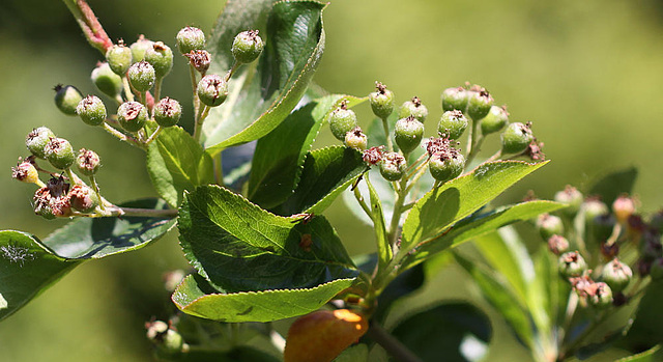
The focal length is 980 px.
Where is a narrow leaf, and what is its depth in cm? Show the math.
Position in the image: (253, 302)
Endpoints: (174, 302), (350, 285)
Span in the image = sqrt((350 - 174)**2 + (302 - 285)**2) = 177 px
True span ~ 3.7 cm
Depth = focal length * true span / span in the image = 980 * 3.7 / 177 = 20.5 cm
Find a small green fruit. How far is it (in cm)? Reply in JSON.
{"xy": [342, 121], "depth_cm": 22.1}
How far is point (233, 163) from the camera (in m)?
0.267
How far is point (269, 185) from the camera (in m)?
0.235
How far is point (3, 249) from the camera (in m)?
0.214
